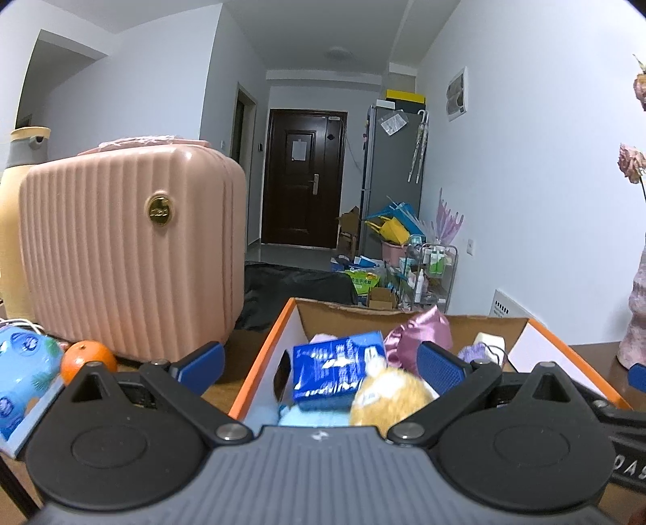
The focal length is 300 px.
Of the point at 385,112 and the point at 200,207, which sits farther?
the point at 385,112

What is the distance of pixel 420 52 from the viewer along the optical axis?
2.454 meters

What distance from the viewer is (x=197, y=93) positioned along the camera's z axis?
2085 millimetres

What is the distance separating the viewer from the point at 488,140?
1351mm

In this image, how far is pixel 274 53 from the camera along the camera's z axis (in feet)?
10.273

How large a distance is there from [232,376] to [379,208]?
260.2 cm

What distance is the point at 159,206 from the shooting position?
231mm

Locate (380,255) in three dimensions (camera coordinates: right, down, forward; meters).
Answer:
(0.555, -0.140, 2.794)

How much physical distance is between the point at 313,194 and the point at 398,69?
2.215m

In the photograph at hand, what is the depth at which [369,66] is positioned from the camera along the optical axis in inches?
130.80

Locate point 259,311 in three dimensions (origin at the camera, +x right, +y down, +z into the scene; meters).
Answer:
(-0.226, 0.151, 1.071)

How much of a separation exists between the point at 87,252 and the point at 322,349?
25.5cm

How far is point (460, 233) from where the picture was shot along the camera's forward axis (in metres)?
1.762

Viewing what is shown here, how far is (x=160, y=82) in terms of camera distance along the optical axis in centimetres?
203.9

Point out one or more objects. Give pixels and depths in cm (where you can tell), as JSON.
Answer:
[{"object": "blue tissue pack", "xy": [337, 370], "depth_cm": 21.8}, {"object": "pink satin pouch", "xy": [420, 337]}, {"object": "orange-rimmed cardboard box", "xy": [265, 355], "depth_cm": 22.9}, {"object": "pink suitcase", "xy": [133, 250], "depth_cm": 24.2}, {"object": "yellow plush", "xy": [390, 398], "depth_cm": 15.9}]

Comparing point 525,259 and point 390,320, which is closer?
point 390,320

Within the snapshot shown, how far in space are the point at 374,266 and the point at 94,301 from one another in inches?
97.83
